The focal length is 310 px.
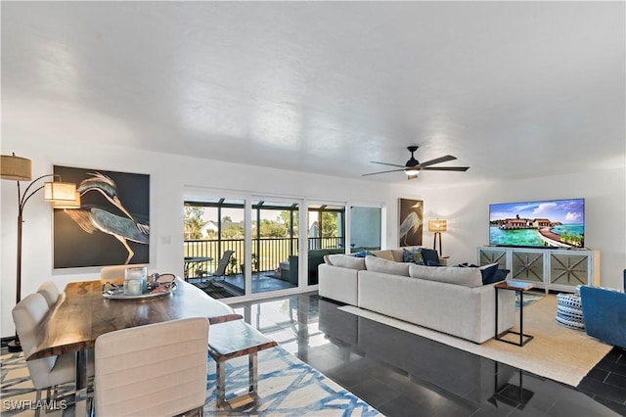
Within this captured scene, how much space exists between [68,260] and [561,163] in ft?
25.0

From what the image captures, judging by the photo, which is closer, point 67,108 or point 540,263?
point 67,108

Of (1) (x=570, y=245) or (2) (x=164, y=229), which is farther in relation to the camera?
(1) (x=570, y=245)

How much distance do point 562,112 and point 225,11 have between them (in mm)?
3082

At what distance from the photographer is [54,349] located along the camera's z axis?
1464mm

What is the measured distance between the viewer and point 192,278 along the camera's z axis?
514cm

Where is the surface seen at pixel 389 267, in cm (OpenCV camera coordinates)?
(114, 88, 455)

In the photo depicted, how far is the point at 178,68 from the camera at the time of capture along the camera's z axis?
212 centimetres

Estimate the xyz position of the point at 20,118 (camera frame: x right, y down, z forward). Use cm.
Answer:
(-299, -91, 314)

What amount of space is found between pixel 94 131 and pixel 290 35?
3039mm

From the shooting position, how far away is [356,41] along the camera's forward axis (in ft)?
5.86

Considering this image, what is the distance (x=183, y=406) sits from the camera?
5.42ft

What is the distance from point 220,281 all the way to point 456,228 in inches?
240

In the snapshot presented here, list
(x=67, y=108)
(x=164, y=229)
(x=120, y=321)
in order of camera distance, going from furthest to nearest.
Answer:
(x=164, y=229) → (x=67, y=108) → (x=120, y=321)

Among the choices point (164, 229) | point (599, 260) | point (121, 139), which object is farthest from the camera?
point (599, 260)

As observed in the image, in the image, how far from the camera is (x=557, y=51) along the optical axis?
6.15ft

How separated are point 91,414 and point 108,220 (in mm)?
2642

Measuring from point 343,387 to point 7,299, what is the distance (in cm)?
398

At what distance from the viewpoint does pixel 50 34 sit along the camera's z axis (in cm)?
174

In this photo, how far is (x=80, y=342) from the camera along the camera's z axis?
153cm

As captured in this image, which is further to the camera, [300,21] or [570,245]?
[570,245]

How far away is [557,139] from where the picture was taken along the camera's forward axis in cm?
379

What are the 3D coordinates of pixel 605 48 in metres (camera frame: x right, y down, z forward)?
(1.76, -0.96, 1.85)
